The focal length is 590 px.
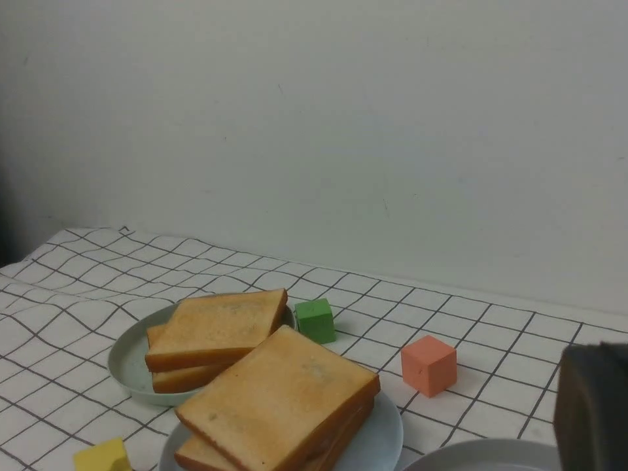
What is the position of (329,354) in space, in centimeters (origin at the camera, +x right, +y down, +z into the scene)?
(1.3, 9.8, 48.7)

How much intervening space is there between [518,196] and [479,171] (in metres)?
0.05

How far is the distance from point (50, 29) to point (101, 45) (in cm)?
10.6

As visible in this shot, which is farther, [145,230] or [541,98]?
[145,230]

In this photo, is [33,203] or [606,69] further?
[33,203]

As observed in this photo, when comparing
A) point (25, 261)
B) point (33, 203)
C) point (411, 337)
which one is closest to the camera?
point (411, 337)

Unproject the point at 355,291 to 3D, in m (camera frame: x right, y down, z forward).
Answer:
(0.050, 0.067, 0.709)

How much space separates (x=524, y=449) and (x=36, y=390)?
466mm

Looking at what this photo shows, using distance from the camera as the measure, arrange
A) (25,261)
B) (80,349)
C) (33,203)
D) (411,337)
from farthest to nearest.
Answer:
(33,203) > (25,261) > (80,349) > (411,337)

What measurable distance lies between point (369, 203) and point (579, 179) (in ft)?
0.80

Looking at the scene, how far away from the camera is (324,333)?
0.61 meters

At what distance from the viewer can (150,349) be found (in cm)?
58.3

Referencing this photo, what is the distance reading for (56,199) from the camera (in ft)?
3.52

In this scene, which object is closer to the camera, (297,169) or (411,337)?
(411,337)

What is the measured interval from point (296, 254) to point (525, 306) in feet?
1.04

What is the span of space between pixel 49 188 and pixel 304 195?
54.0cm

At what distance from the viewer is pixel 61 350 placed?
2.219 ft

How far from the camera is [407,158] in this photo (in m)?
0.66

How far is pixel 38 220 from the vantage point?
1.13 m

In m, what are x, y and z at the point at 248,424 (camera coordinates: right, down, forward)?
(-0.048, 0.141, 0.446)

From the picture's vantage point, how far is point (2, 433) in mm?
555

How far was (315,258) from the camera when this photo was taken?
793 millimetres

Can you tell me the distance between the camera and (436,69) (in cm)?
60.3
